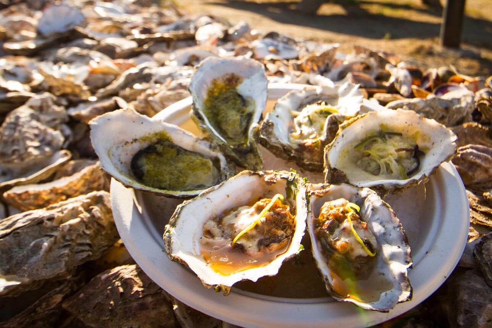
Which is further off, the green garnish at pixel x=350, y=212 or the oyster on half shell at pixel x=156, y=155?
the oyster on half shell

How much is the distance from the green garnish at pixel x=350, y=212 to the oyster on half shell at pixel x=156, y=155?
0.14 m

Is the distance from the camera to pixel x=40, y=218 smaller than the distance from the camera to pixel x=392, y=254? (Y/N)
N

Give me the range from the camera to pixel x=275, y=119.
0.37 m

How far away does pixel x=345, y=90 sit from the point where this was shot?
0.40 m

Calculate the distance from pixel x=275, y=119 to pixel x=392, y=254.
0.13 m

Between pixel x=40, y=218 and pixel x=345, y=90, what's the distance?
0.23 m

